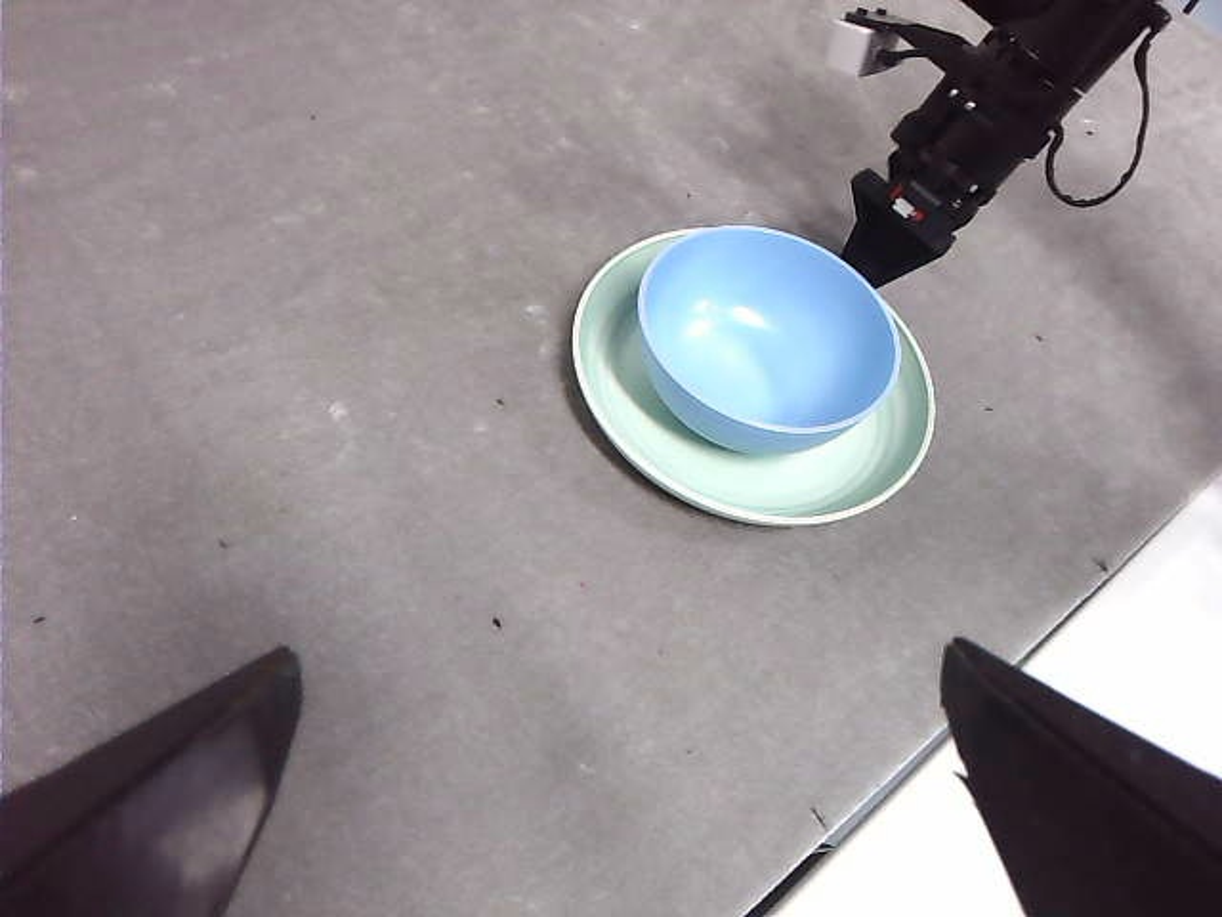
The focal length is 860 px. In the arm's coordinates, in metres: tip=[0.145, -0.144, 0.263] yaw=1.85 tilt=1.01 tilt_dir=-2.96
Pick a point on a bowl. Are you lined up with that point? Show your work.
Bowl: at (768, 337)
Going straight down, the gripper lands: below the image
Offset right in the image ≈ 0.117 m
Offset up in the image ≈ 0.302 m
Image right, in the arm's axes = (cos(yaw), sin(yaw)) = (cos(1.85), sin(1.85)) = (-0.276, 0.961)
Image up, in the arm's axes = (-sin(yaw), cos(yaw)) = (-0.961, -0.276)
Move = offset right × image right + offset up × image up = 0.117 × (-0.276, 0.961) + 0.302 × (-0.961, -0.276) = (-0.323, 0.029) m
New position = tip + move = (0.145, -0.144) + (-0.323, 0.029) = (-0.178, -0.115) m
Distance to move = √((-0.323)² + 0.029²) = 0.324 m
Lined up (within 0.02 m)? 0.324 ≥ 0.02, so no
